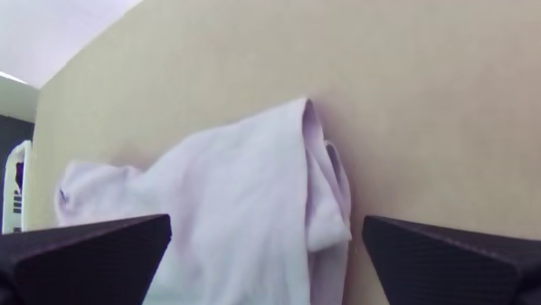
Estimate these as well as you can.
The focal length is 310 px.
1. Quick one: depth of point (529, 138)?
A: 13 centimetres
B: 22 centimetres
A: 13 centimetres
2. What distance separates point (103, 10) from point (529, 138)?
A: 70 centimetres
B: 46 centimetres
A: 70 centimetres
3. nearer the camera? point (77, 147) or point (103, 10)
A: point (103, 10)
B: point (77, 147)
B: point (77, 147)
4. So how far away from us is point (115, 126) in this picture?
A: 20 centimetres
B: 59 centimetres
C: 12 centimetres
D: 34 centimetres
D: 34 centimetres
